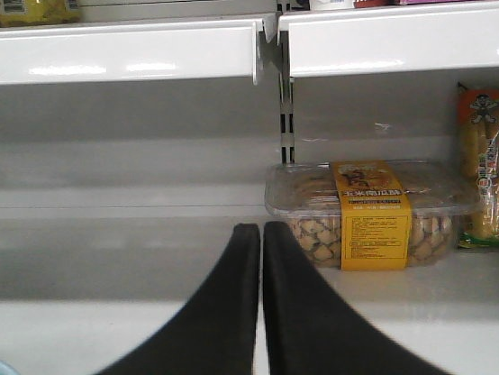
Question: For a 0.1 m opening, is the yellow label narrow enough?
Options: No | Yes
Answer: Yes

